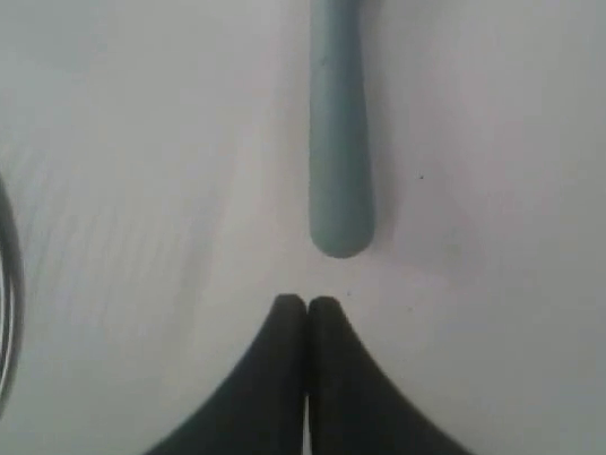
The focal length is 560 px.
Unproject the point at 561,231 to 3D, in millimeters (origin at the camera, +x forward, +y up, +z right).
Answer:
(215, -1, 99)

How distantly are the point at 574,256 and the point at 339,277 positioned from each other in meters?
0.091

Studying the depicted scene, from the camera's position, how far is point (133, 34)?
0.656ft

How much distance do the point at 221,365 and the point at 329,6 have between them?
14.1 cm

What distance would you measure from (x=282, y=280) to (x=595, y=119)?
0.433ft

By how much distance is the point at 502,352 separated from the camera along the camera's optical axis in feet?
0.735

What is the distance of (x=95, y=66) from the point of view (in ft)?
0.663

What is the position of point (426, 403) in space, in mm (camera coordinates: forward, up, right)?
(96, -29, 21)

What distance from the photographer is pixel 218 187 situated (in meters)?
0.211

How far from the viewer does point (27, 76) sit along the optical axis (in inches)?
7.98

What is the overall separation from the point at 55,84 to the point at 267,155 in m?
0.081

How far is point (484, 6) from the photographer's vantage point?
19.8 cm

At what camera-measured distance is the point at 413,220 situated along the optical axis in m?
0.214

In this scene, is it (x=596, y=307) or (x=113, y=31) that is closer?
(x=113, y=31)

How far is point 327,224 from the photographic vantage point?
8.03 inches

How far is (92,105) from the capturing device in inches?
8.06

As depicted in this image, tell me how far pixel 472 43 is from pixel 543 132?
4.3 cm

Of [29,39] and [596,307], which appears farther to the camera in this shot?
[596,307]

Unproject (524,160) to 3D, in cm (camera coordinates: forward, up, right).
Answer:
(20.9, 2.5, 8.3)

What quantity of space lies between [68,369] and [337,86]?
0.495 ft
